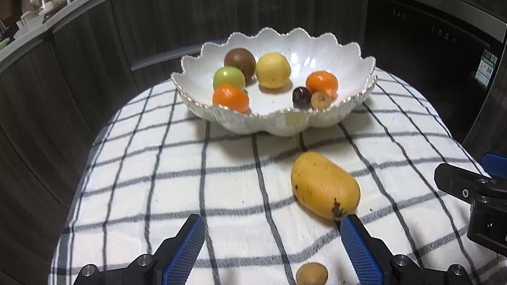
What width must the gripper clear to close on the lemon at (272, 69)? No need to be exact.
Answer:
About 52 mm across.
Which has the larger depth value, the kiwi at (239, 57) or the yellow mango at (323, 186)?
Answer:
That would be the kiwi.
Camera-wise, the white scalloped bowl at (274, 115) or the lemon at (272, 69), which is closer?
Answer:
The white scalloped bowl is in front.
